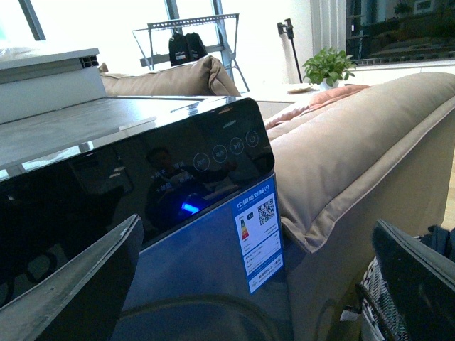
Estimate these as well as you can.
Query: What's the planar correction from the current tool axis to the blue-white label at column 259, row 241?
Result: Move the gripper 2.9 centimeters to the right and 17.7 centimeters down.
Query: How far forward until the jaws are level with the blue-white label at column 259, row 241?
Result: Looks like 17.9 centimeters.
